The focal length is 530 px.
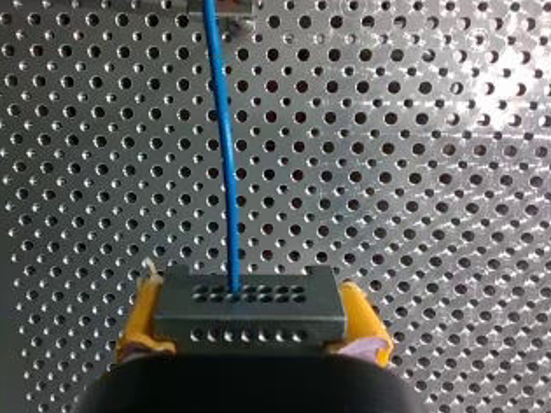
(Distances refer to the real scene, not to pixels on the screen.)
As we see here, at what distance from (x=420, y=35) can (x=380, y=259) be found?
0.156 metres

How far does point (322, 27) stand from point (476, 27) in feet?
0.316

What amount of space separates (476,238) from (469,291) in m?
0.040

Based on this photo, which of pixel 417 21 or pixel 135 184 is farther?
pixel 135 184

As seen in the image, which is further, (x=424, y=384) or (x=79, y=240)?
(x=424, y=384)

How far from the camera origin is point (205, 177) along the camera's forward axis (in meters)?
0.372

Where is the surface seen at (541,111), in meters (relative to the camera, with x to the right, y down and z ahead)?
(0.173, -0.062, 0.359)

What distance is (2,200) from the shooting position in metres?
0.377

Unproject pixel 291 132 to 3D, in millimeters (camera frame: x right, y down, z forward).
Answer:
(11, -51, 364)

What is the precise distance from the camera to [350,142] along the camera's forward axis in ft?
1.196

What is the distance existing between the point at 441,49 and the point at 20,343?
378 millimetres

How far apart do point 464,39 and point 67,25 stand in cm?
25.9

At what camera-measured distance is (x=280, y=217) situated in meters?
0.383

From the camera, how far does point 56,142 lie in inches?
14.44

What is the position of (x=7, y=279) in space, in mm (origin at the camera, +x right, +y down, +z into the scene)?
(-206, 56, 393)

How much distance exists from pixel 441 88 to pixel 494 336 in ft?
0.611

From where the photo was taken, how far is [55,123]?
364 millimetres

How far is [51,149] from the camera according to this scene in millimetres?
368

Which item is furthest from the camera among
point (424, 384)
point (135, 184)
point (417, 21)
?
point (424, 384)

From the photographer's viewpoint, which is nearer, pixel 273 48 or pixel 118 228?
pixel 273 48

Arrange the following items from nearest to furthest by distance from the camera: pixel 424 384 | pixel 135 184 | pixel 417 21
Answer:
pixel 417 21, pixel 135 184, pixel 424 384

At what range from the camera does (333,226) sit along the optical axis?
379mm

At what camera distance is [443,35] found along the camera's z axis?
13.70 inches
